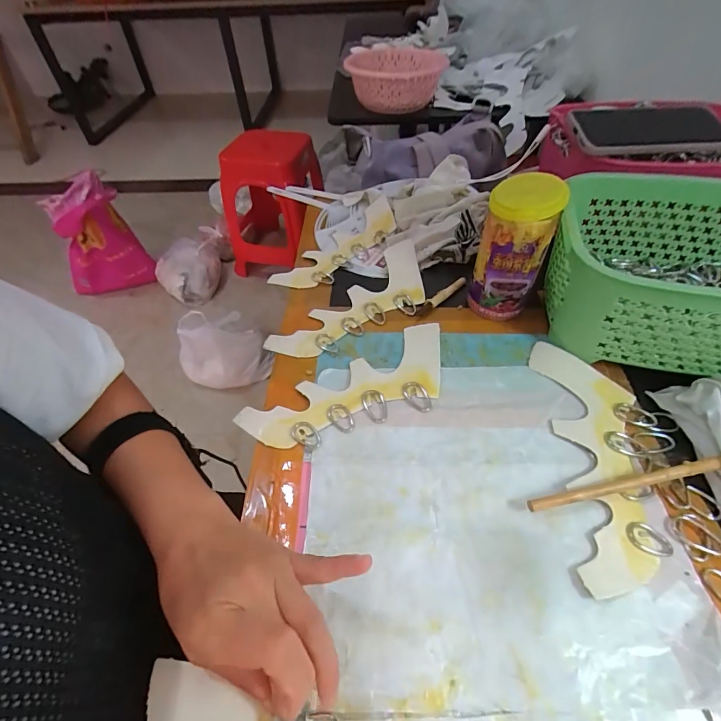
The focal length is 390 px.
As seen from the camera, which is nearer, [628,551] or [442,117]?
[628,551]

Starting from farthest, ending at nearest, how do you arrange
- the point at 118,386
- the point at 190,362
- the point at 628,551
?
the point at 190,362 → the point at 118,386 → the point at 628,551

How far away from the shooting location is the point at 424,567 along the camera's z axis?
0.884ft

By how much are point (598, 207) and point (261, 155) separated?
1265mm

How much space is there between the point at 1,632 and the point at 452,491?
0.265 metres

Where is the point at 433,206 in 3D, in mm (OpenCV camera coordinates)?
(96, -201, 505)

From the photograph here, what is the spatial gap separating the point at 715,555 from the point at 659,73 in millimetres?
1032

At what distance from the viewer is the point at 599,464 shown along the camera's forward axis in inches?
12.26

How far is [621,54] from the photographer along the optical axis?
80.8cm

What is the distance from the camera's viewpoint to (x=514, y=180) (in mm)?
358

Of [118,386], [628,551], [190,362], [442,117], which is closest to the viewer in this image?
[628,551]

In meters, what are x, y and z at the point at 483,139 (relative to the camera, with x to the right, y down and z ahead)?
(0.225, -0.404, 0.704)

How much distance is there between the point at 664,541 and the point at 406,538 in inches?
7.25

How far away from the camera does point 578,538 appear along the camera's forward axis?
27.9 cm

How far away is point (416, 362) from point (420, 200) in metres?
0.239

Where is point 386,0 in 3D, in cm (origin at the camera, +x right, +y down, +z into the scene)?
(12.5, -174.7, 187.4)

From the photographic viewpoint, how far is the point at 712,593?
262 millimetres

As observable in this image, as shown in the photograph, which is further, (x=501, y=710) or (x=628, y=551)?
(x=628, y=551)

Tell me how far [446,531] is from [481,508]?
33 millimetres

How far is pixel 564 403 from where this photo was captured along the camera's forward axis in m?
0.359

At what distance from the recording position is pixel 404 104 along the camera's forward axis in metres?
0.869

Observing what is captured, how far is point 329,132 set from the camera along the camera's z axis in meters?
2.126

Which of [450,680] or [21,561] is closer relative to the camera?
[21,561]
